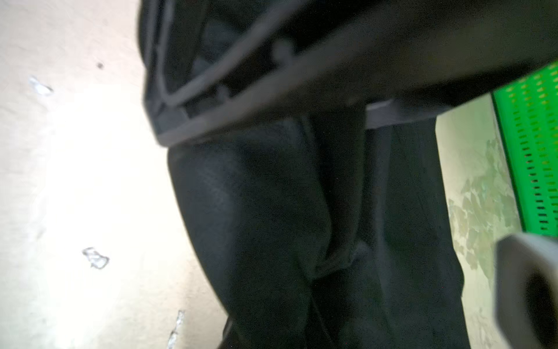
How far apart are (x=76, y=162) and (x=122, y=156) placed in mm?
18

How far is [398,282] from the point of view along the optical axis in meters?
0.149

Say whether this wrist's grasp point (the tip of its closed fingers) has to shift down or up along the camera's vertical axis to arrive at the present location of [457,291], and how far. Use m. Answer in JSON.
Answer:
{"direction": "down", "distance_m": 0.048}

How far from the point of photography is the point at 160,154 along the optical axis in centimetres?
10.8

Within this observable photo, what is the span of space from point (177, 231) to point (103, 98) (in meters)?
0.076

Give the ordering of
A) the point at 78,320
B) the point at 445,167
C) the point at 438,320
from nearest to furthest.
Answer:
the point at 78,320
the point at 438,320
the point at 445,167

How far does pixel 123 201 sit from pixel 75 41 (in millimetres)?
82

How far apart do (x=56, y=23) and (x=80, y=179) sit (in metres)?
0.077

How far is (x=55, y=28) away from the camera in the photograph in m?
0.099

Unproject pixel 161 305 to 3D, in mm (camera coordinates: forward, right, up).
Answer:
(98, -58, -62)

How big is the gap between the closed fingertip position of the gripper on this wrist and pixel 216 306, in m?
0.040

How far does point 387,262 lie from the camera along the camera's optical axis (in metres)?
0.148

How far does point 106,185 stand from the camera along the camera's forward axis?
0.097m

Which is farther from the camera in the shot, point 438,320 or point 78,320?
point 438,320

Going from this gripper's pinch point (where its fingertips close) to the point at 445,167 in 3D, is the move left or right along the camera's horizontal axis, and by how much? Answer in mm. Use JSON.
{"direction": "right", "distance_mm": 178}

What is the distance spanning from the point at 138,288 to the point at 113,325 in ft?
0.053

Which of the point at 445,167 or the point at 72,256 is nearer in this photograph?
the point at 72,256

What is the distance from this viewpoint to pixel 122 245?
96 mm

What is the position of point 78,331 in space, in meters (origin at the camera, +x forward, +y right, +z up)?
(0.086, -0.087, -0.065)

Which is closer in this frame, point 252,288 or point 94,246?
point 252,288

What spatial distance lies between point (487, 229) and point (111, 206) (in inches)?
13.49

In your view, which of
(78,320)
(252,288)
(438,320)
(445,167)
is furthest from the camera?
(445,167)

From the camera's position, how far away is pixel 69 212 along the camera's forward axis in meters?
0.091

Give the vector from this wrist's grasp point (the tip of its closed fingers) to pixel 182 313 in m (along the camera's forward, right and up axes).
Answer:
(0.006, -0.049, -0.017)

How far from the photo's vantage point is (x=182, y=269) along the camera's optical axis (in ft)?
0.342

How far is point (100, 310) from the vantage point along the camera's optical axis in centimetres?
9.0

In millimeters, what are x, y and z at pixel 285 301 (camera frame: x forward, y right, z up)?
(67, 3, -41)
